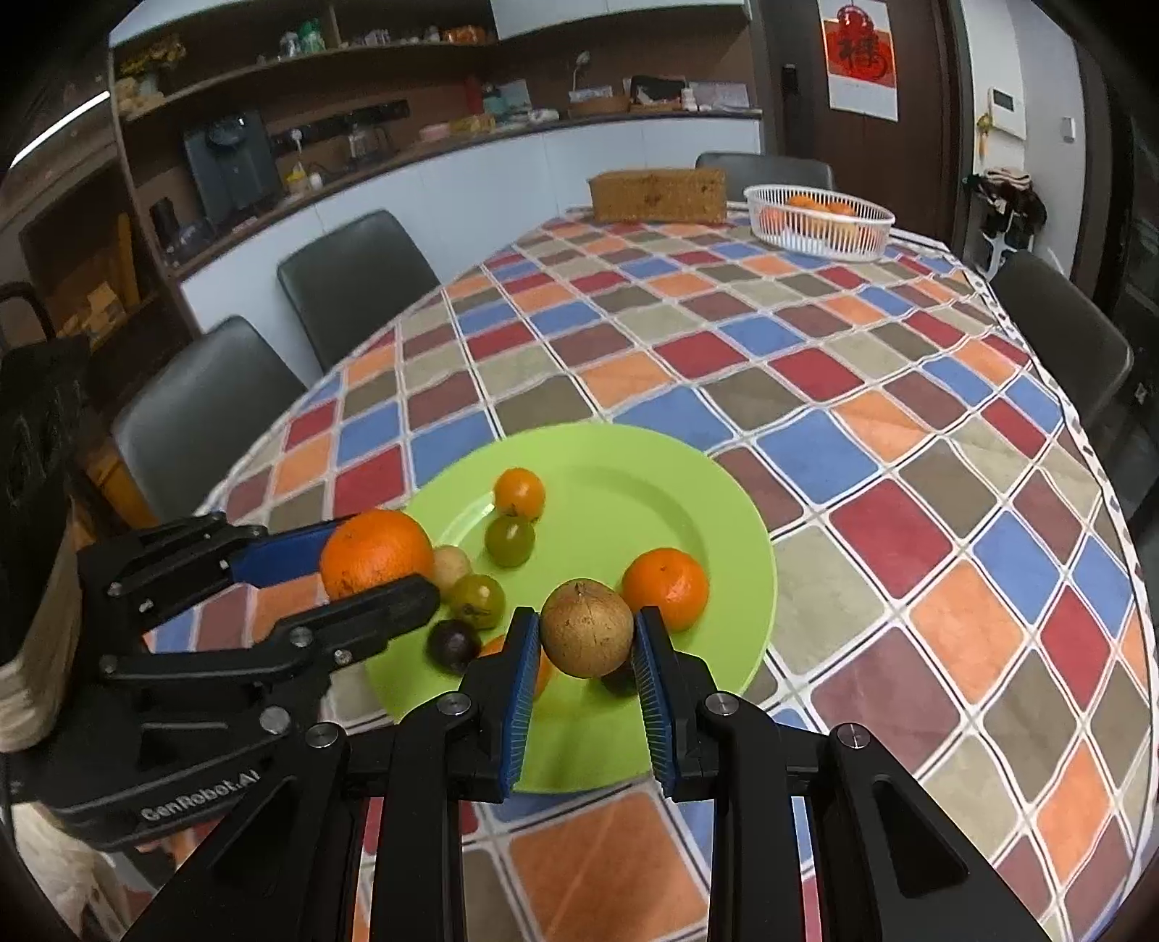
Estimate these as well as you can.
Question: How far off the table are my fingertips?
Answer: 3.3in.

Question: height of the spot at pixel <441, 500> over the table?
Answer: 0.7in.

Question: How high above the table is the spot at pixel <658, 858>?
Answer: 0.0in.

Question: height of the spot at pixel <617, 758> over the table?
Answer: 0.7in.

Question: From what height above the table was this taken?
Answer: 8.0in.

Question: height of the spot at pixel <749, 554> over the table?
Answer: 0.7in.

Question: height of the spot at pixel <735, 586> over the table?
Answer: 0.7in.

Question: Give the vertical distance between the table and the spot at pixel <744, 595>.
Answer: 0.7in.

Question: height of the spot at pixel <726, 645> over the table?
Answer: 0.7in.

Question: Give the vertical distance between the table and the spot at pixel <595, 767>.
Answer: 0.7in.

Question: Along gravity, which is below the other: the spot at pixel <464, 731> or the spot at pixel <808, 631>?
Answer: The spot at pixel <808, 631>.

